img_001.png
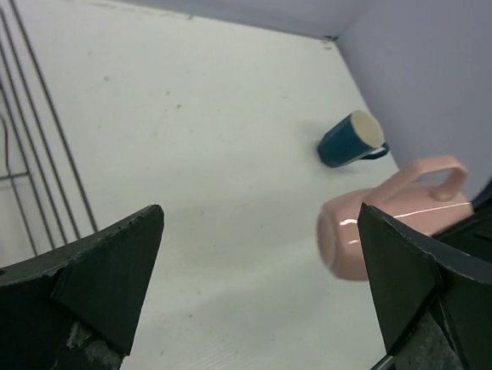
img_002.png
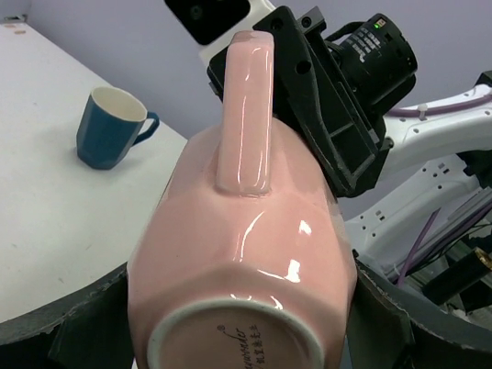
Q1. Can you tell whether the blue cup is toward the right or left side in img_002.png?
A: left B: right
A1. A

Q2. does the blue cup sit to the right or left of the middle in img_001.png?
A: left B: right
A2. B

